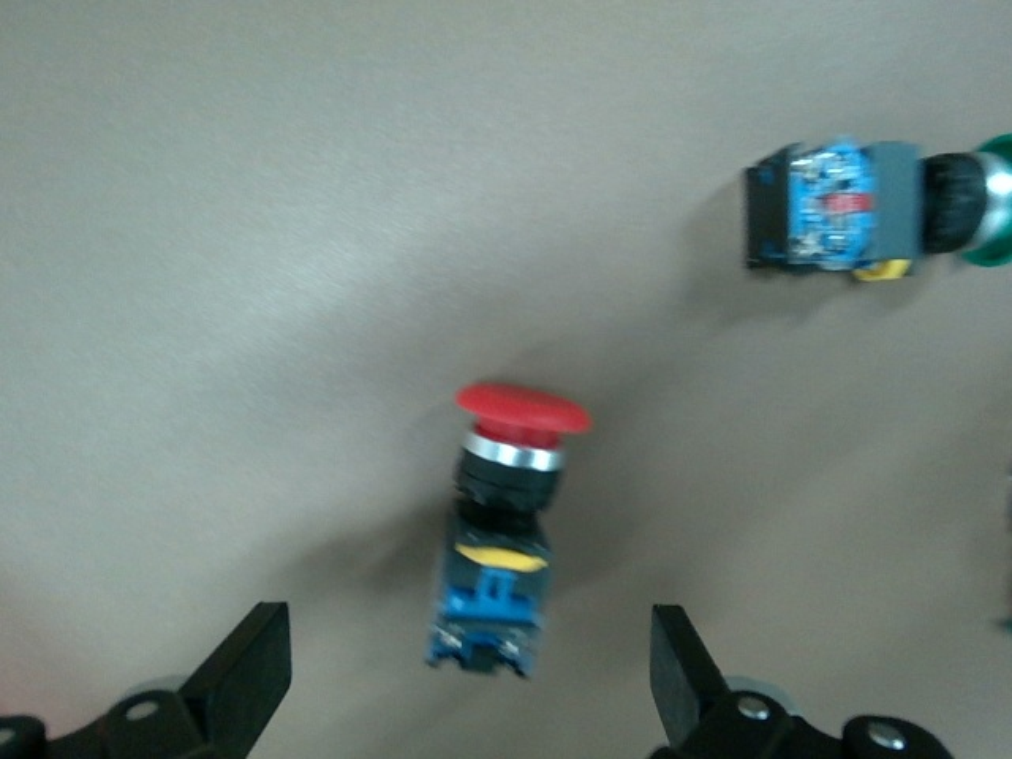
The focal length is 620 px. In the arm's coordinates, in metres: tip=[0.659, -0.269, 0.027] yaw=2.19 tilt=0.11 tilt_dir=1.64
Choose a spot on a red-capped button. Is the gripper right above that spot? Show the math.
Red-capped button: at (503, 530)
Spot straight below the gripper: (471, 611)
Offset right in the image ≈ 0.009 m
Offset up in the image ≈ 0.022 m
Image right, in the arm's axes = (cos(yaw), sin(yaw)) = (cos(2.19), sin(2.19)) = (-0.580, 0.814)
Image up, in the arm's axes = (-sin(yaw), cos(yaw)) = (-0.814, -0.580)
Move = offset right * image right + offset up * image up = 0.009 * (-0.580, 0.814) + 0.022 * (-0.814, -0.580) = (-0.023, -0.005) m
Goal = tip + move = (0.659, -0.269) + (-0.023, -0.005) = (0.636, -0.274) m
Distance to move = sqrt((-0.023)^2 + (-0.005)^2) = 0.024 m
Lined up (within 0.02 m)? 0.024 >= 0.02, so no
